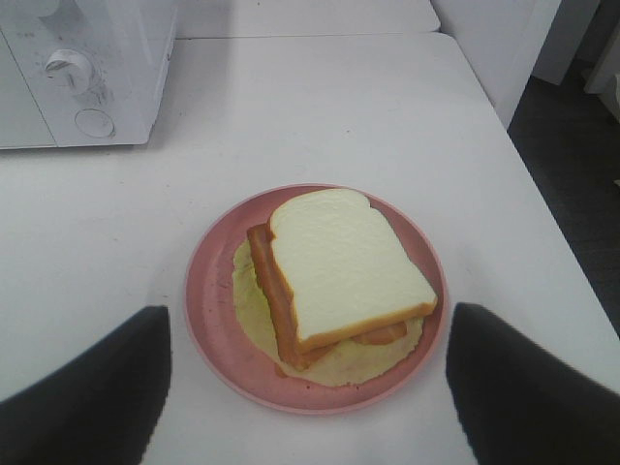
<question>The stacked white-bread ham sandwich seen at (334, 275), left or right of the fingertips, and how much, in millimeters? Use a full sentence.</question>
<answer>The lateral offset of the stacked white-bread ham sandwich seen at (334, 275) from the gripper fingertips is 23 millimeters right.</answer>
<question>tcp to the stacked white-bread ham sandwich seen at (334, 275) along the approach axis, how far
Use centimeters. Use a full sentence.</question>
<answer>The along-axis distance from the fingertips to the stacked white-bread ham sandwich seen at (334, 275) works out to 22.4 centimeters.</answer>
